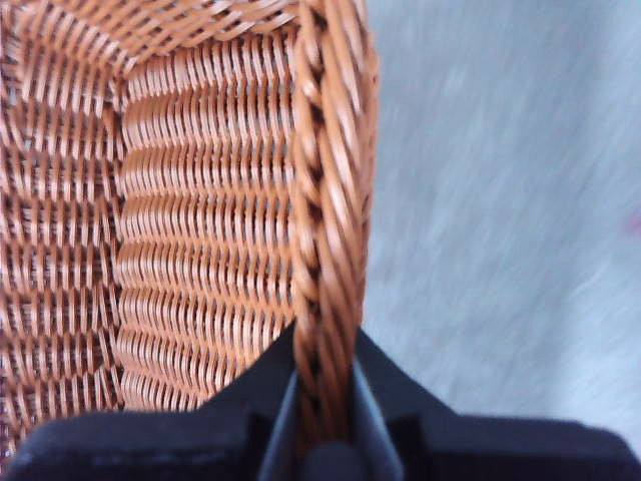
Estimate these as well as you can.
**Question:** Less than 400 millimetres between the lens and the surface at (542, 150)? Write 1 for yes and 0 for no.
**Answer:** 1

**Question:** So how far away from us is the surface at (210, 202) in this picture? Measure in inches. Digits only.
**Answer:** 8.1

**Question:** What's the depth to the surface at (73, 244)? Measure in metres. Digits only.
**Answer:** 0.237

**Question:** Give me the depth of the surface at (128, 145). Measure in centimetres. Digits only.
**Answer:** 24.3

